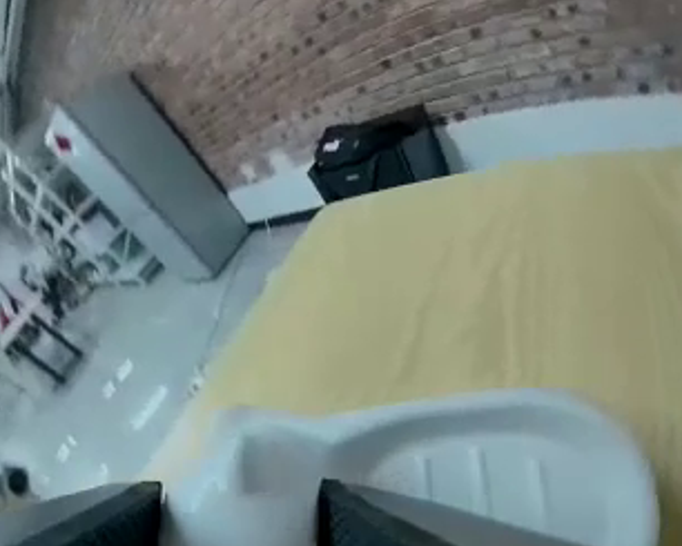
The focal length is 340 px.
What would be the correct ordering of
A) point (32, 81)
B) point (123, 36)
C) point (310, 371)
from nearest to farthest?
point (310, 371) → point (123, 36) → point (32, 81)

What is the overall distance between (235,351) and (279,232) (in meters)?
2.00

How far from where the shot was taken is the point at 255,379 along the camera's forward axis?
1.022ft

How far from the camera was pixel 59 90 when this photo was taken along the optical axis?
200.9 cm

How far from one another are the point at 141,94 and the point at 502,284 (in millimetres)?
2361

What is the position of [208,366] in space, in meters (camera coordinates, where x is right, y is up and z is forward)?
(-0.670, -0.483, 1.592)

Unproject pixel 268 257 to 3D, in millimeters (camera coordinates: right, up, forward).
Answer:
(-454, 105, 2127)

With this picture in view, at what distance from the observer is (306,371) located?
0.29 metres

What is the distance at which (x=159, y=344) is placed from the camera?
195.9 cm

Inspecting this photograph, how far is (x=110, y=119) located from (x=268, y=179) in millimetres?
1055

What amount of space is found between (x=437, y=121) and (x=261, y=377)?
148.9 centimetres

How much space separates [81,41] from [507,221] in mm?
2698

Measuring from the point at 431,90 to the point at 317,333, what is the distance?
1405mm

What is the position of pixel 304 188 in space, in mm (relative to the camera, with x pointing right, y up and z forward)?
(-213, 523, 2078)

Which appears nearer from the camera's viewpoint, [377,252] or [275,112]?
[377,252]

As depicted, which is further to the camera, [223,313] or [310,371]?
[223,313]

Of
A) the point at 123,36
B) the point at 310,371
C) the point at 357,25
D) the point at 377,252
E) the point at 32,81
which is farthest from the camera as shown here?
the point at 32,81

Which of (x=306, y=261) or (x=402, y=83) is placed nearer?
(x=306, y=261)

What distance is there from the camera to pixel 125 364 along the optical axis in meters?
1.97

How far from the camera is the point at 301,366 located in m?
0.30

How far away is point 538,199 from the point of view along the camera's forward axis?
323 millimetres

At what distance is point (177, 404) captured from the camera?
57.92 inches

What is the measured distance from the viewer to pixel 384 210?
439mm
